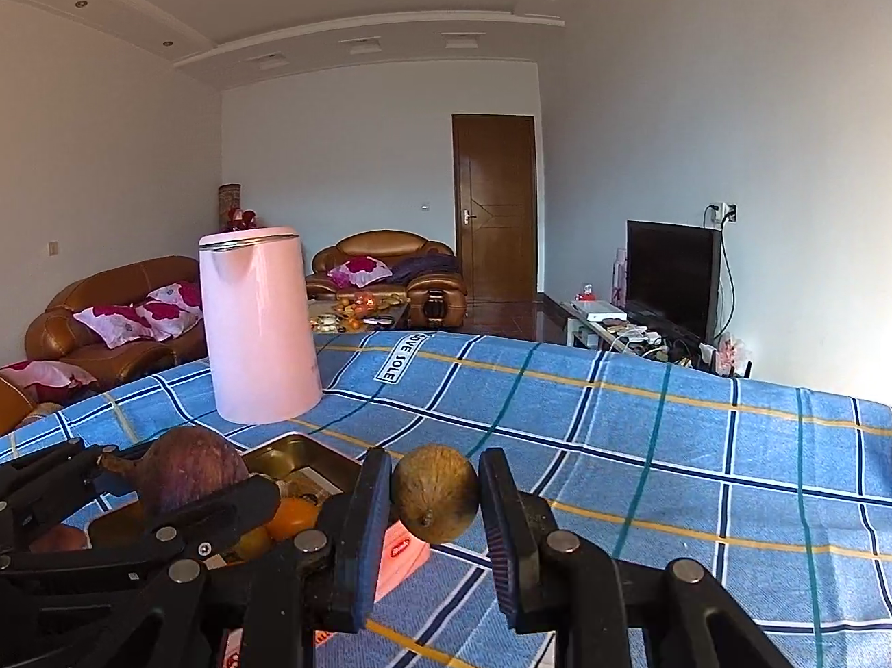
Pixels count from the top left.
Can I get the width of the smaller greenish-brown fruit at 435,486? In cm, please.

Around 2.5 cm, I'd say.

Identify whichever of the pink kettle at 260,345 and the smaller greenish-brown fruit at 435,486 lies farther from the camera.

The pink kettle is further away.

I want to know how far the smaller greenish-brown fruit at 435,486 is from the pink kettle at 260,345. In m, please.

The distance is about 0.376 m.

